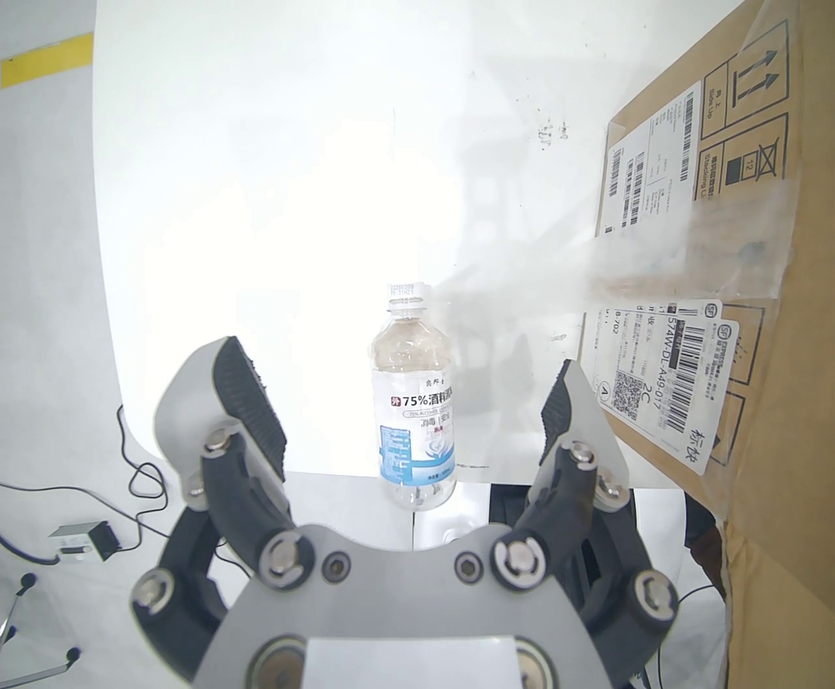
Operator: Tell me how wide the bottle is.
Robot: 5.7 cm
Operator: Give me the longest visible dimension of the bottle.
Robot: 17.1 cm
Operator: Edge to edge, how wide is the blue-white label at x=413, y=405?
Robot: 5.5 cm
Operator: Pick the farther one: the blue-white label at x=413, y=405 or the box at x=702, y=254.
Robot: The blue-white label
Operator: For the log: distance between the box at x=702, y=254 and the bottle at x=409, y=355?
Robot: 16.9 cm
